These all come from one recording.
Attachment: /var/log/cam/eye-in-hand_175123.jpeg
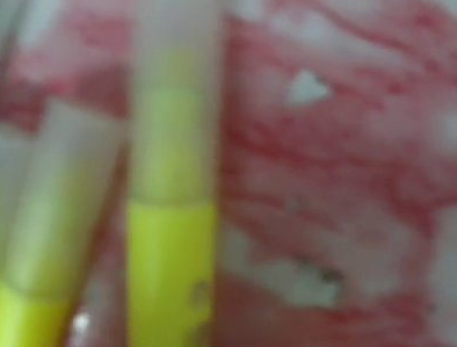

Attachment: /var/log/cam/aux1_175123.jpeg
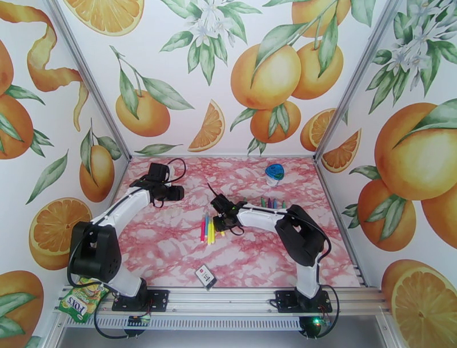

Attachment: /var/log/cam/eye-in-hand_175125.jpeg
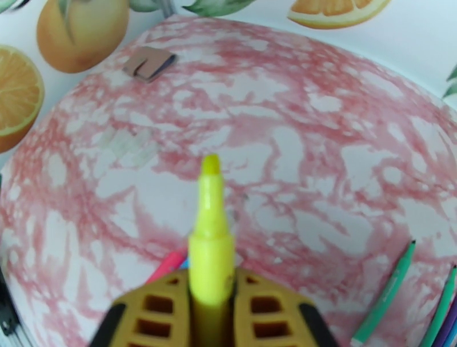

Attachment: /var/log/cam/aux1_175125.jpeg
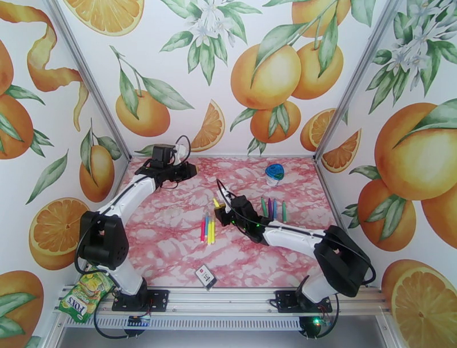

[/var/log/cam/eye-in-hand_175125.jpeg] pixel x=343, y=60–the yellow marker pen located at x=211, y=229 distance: 40.8cm.
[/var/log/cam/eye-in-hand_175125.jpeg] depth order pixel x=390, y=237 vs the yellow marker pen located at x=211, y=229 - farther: Pixel x=390, y=237.
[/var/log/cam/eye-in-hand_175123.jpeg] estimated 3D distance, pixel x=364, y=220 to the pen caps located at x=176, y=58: 4.5cm.
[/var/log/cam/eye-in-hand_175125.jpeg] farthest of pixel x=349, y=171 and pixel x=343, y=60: Pixel x=343, y=60.
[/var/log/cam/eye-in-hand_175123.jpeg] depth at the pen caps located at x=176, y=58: 7.6cm.
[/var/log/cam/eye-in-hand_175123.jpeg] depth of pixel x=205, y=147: 7.8cm.
